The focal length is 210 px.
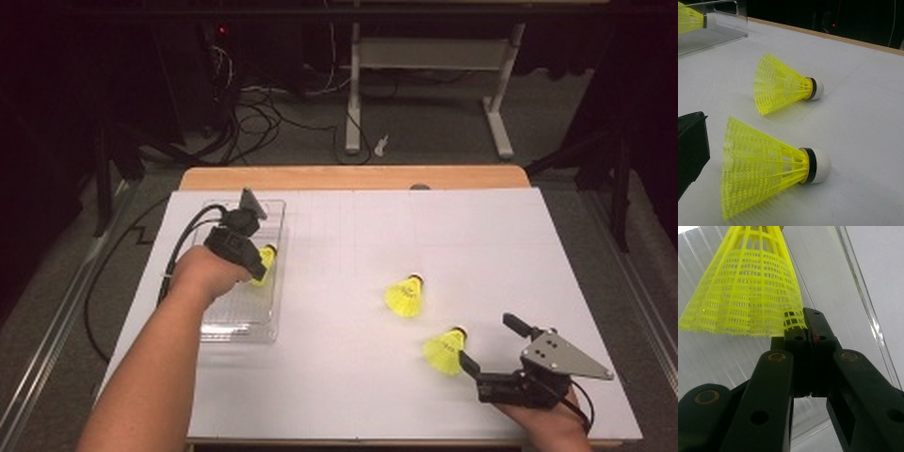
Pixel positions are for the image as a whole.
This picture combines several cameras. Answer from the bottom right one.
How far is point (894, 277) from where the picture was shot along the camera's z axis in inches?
6.77

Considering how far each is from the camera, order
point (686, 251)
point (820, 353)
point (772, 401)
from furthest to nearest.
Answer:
1. point (686, 251)
2. point (820, 353)
3. point (772, 401)

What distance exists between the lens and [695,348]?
0.479 feet

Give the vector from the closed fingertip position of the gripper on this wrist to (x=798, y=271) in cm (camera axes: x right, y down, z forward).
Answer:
(0.1, -4.6, 4.4)

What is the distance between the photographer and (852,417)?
0.239ft

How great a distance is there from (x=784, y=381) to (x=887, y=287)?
147 millimetres

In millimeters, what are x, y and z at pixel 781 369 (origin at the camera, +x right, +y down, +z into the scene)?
(-3, 11, 72)

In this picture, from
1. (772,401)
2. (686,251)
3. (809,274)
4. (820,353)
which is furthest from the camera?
(809,274)

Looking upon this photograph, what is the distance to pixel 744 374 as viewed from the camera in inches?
6.19

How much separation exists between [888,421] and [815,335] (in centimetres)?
4.6

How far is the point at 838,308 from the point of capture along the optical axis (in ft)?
0.54

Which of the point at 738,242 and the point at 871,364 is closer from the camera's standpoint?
the point at 871,364

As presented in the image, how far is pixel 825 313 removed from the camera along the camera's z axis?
0.16 metres

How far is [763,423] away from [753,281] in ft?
0.20

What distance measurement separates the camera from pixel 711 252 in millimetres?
138

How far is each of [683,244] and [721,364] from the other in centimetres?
8.6

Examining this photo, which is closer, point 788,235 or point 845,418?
point 845,418

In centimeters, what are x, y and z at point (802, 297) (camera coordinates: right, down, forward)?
(0.9, -3.2, 15.6)

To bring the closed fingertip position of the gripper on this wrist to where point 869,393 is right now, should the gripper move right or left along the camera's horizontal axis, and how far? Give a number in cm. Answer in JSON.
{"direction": "right", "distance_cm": 1.8}

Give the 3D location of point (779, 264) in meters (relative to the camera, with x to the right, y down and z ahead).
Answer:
(-0.006, -0.035, 0.097)

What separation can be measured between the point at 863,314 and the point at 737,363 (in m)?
0.11

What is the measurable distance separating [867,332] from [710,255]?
136 millimetres

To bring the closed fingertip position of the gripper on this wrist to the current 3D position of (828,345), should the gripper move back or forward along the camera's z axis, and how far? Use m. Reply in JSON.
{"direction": "back", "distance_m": 0.022}

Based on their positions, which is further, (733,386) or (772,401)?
(733,386)

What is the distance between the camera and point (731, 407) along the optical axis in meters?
0.06

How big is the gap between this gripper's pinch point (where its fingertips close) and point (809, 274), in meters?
0.07

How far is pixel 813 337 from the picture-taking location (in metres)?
0.09
